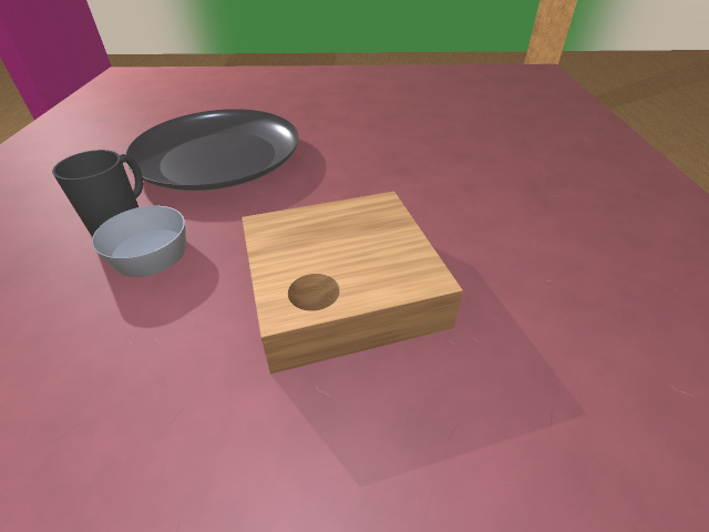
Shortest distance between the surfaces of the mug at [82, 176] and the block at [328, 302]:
162 mm
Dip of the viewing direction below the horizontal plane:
42°
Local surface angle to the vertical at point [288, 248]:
90°
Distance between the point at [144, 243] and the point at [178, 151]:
247 mm
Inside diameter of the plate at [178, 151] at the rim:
262 mm
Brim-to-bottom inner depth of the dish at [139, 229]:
31 mm
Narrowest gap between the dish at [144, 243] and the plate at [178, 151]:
56 mm
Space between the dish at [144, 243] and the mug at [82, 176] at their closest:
6 mm
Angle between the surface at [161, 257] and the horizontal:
78°
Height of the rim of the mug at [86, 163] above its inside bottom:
83 mm
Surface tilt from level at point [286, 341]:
90°
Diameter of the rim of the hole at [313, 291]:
47 mm
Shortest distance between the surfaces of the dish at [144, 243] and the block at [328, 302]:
72 mm
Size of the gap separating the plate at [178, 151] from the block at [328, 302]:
124 mm
